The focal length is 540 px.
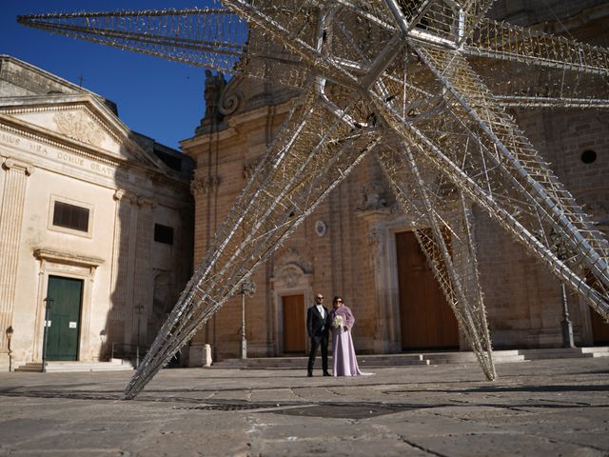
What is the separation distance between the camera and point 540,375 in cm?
755

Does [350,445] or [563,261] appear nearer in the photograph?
[350,445]

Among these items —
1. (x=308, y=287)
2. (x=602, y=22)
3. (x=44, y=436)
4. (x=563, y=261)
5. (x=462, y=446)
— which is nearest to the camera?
(x=462, y=446)

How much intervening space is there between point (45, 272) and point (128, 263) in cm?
391

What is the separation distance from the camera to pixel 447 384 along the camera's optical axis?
6758mm

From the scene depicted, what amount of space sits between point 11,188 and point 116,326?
22.7 ft

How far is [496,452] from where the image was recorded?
2.32 m

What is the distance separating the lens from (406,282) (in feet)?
59.5

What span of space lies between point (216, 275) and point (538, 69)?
19.0ft

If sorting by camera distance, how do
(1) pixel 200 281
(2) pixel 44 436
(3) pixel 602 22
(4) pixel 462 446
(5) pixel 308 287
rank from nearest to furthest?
(4) pixel 462 446 → (2) pixel 44 436 → (1) pixel 200 281 → (3) pixel 602 22 → (5) pixel 308 287

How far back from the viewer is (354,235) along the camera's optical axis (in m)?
19.3

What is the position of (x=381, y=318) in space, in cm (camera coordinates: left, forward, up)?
(-251, 1769, -294)

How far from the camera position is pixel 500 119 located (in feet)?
16.7

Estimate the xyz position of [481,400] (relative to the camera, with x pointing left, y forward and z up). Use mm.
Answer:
(-1496, 4582, -1456)

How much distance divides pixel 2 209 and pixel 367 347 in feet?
45.2

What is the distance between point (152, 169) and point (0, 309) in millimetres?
9104

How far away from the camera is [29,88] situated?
22500mm

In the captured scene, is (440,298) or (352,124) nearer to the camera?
(352,124)

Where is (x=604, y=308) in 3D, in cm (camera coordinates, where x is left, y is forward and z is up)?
(-215, 387, -57)

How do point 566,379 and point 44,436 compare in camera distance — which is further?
point 566,379

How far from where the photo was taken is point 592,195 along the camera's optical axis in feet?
49.8

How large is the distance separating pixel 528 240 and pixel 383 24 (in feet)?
8.03

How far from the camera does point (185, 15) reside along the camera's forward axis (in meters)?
6.20
